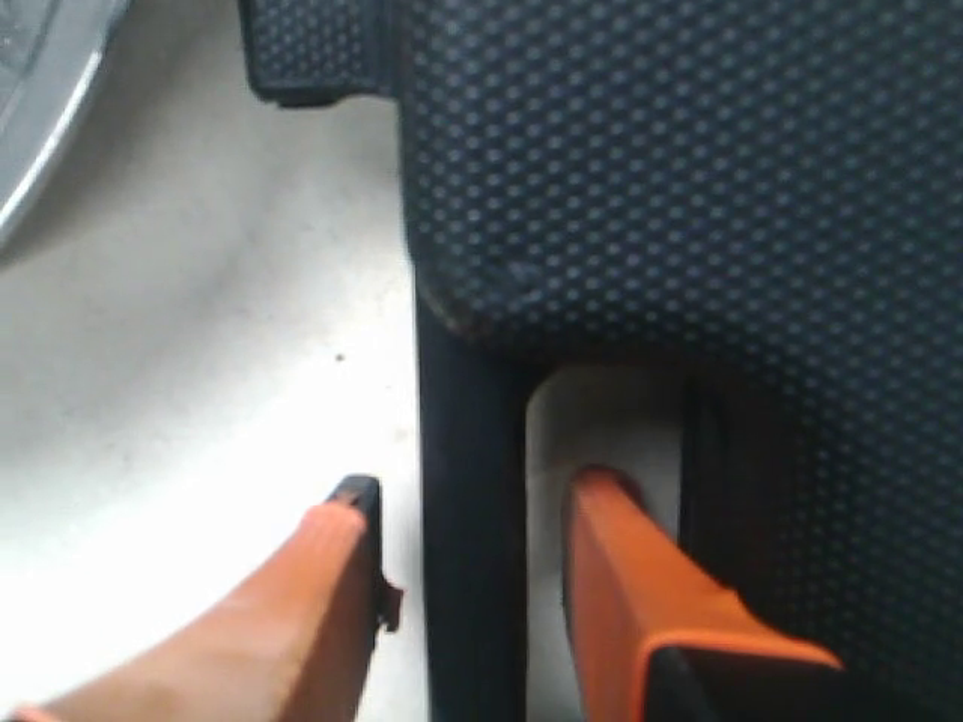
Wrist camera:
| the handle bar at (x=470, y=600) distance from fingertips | 1.2 centimeters. |
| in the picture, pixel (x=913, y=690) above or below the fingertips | Below. |
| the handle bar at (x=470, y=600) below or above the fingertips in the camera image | Below. |
